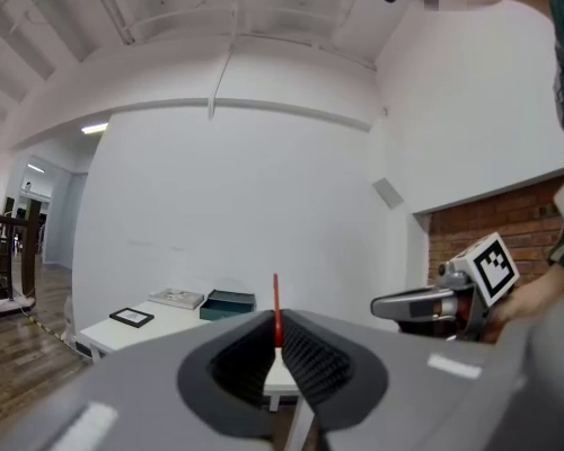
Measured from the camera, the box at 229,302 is 0.775 m away.
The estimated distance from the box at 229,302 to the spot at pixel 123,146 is 1.383 m.
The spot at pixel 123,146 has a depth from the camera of 0.924 m.
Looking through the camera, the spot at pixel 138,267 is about 0.845 m away.
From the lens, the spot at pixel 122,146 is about 0.923 m away.
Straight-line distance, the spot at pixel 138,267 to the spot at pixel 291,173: 1.151 m.
